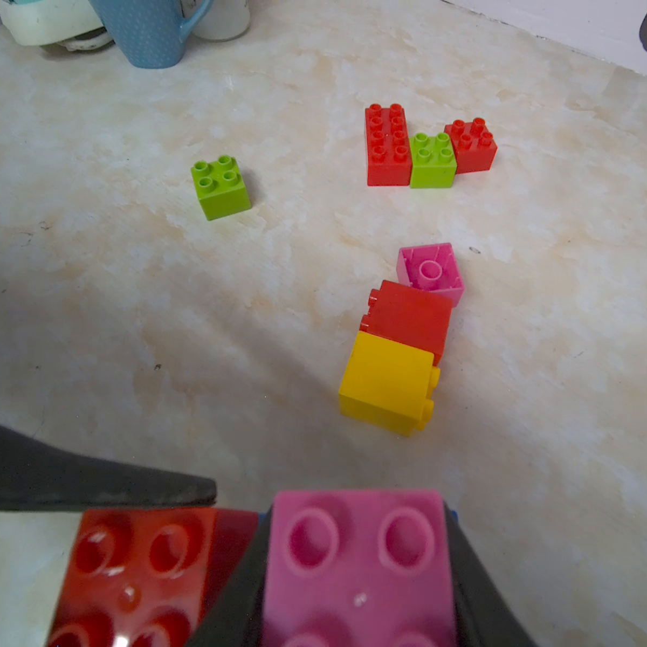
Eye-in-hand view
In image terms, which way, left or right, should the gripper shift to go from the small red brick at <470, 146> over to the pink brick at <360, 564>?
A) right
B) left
B) left
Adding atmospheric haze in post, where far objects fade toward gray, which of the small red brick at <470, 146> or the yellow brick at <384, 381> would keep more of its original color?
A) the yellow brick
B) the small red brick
A) the yellow brick
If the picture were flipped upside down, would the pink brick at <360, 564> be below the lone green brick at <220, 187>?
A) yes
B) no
B) no
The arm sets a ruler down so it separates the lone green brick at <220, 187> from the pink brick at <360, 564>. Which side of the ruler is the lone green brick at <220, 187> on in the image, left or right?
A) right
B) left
B) left
